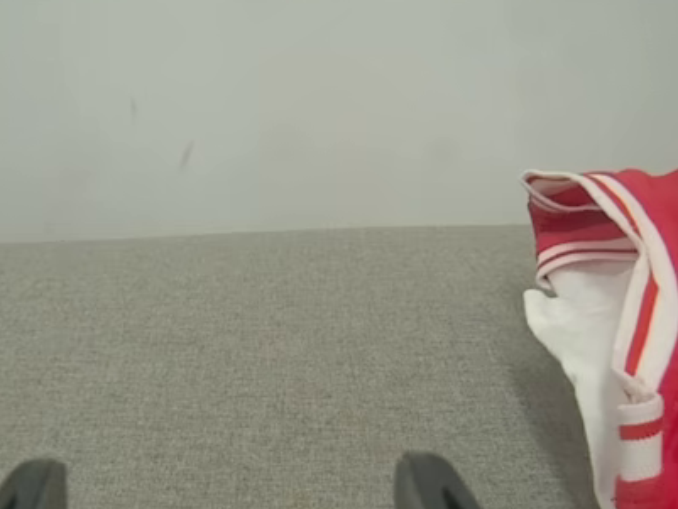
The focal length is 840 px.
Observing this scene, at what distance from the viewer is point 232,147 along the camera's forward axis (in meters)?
0.520

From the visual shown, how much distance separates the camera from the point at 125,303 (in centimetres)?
30.6

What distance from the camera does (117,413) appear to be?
0.783ft

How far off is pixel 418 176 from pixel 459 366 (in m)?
0.289

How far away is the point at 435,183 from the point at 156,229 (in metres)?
0.178

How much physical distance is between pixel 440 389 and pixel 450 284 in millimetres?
78

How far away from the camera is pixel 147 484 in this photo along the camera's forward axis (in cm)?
20.8

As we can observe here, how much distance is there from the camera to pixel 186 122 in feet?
1.678

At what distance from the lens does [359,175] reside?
536 millimetres

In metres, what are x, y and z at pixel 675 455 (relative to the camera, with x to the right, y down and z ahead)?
(0.072, 0.043, 0.181)

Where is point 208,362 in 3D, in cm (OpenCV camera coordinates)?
(-4.2, 3.5, 26.6)

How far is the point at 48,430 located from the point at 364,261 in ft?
0.519

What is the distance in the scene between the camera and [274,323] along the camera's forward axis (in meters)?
0.291

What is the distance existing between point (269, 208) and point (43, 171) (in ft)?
0.464

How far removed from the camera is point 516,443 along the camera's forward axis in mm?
230

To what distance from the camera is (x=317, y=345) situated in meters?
0.277

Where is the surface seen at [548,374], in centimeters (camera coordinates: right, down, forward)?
(6.5, 3.8, 26.4)

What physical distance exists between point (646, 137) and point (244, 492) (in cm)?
42.2
